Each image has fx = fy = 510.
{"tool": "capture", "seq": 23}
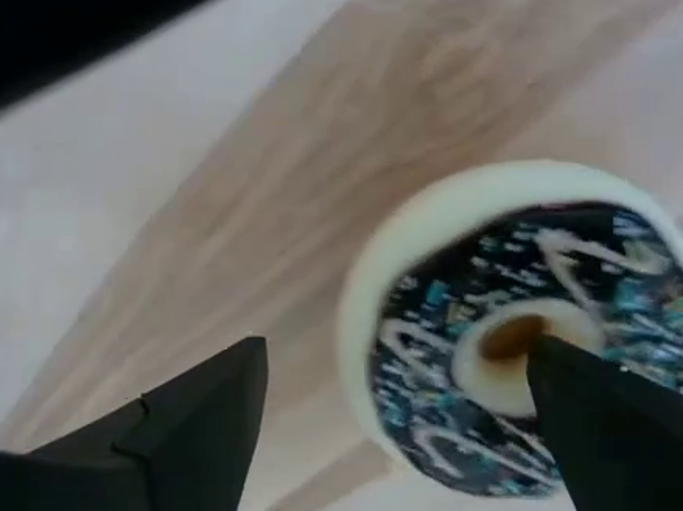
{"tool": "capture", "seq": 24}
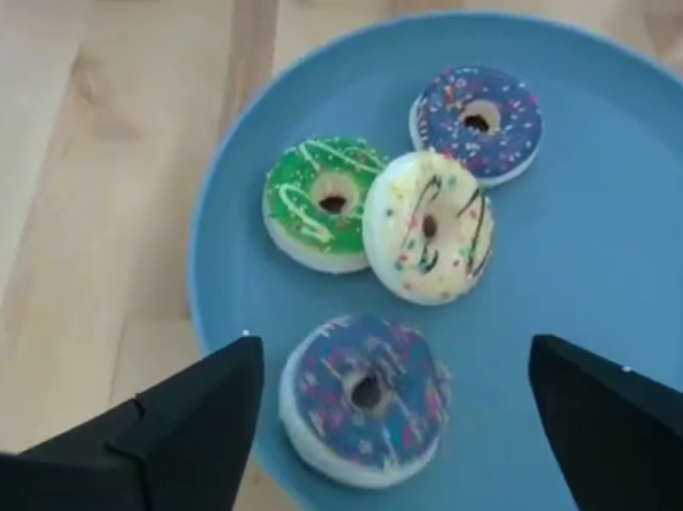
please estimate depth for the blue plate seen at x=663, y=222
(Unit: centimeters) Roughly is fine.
About 18 cm

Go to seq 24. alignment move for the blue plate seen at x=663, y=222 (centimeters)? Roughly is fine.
Right by 10 cm, then up by 1 cm

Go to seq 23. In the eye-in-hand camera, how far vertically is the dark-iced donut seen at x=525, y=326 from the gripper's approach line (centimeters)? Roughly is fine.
Up by 1 cm

